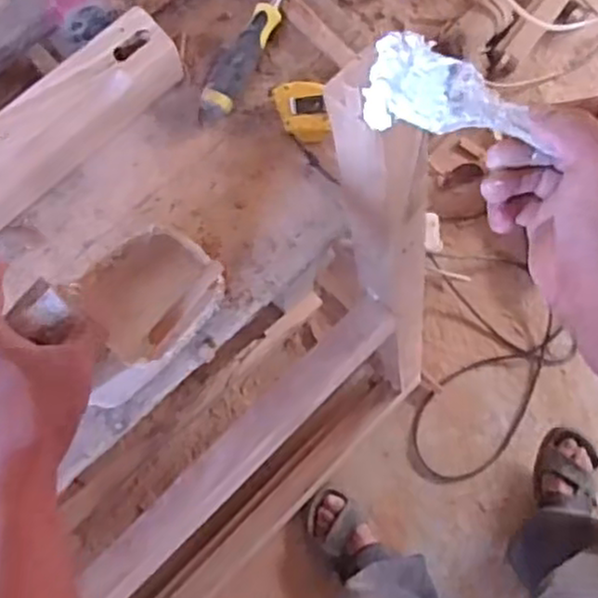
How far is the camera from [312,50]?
0.739 m

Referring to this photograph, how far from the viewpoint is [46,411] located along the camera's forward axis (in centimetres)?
42.2

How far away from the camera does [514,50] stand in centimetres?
146.3

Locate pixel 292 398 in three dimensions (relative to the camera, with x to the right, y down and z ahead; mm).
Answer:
(-7, 110, 853)

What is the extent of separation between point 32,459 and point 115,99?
0.380 metres

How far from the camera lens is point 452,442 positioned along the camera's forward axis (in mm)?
1388

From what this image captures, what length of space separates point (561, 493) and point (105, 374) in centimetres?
103.6

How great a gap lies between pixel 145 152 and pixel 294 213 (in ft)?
0.531

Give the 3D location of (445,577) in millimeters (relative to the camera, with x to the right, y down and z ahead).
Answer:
(259, 484, 1365)

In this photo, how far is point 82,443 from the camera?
0.666 metres

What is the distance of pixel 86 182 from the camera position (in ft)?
2.288

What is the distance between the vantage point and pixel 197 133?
0.712 meters

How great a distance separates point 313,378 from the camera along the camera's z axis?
0.858m

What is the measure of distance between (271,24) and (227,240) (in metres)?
0.226

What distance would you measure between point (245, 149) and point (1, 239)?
9.62 inches

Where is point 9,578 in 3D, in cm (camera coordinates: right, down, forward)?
(-14.2, 13.5, 37.7)

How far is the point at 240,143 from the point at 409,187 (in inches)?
7.87

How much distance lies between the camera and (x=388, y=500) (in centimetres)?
136.1
